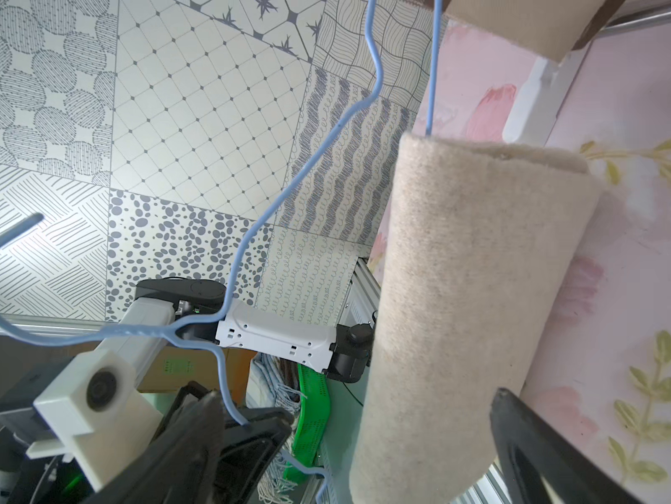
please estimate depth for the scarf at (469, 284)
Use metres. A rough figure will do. From the lens, the scarf at (469, 284) is about 0.17 m away.
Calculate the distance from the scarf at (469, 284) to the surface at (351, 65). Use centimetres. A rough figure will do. The 3D distance between the scarf at (469, 284) and the surface at (351, 65) comes to 62 cm.
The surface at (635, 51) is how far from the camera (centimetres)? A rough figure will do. From the lens, the surface at (635, 51) is about 26 cm away.
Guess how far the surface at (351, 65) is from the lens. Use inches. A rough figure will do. In this image, the depth of the surface at (351, 65) is roughly 25 in.
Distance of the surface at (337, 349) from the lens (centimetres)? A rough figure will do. In camera coordinates, the surface at (337, 349) has a depth of 49 cm.
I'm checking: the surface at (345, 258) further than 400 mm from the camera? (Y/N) Y
